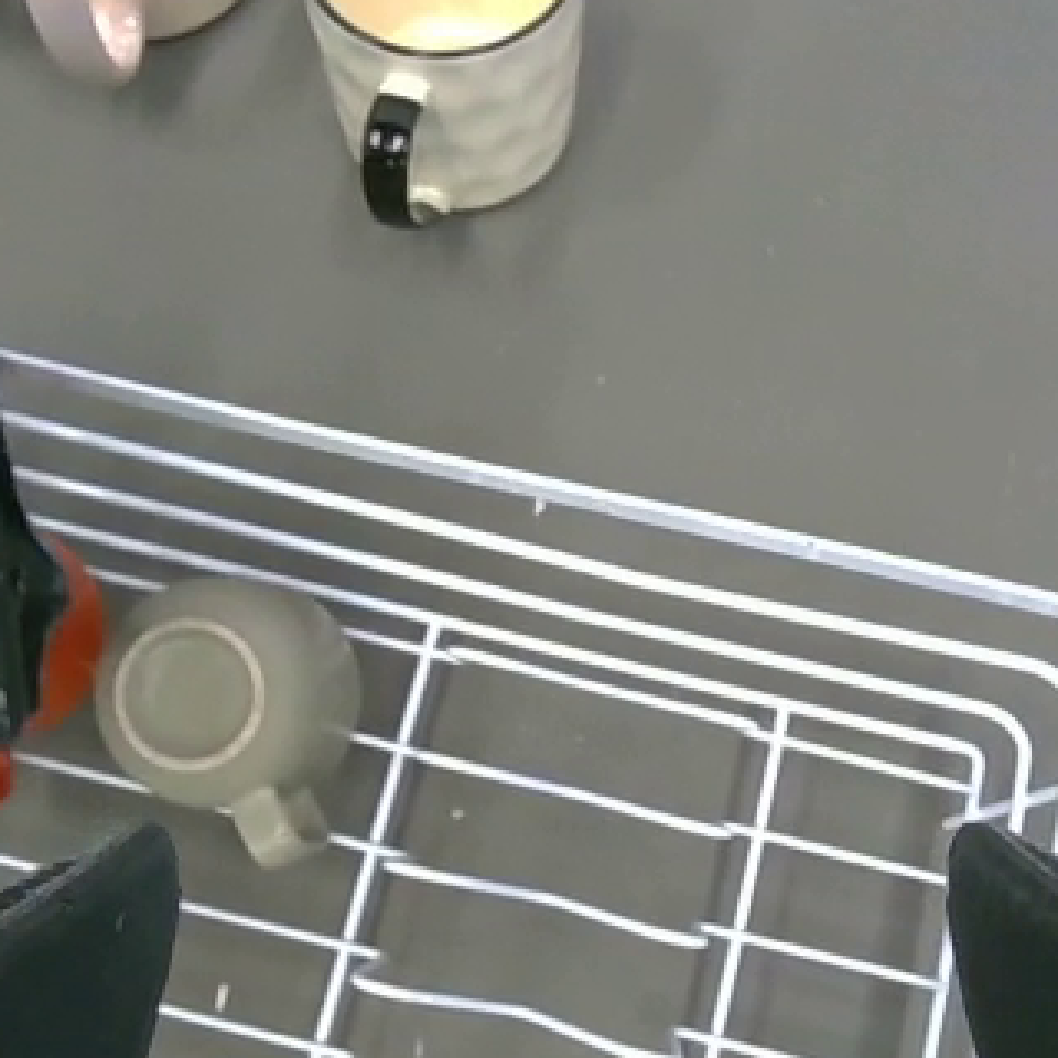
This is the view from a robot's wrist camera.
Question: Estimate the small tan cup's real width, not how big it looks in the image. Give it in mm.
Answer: 69 millimeters.

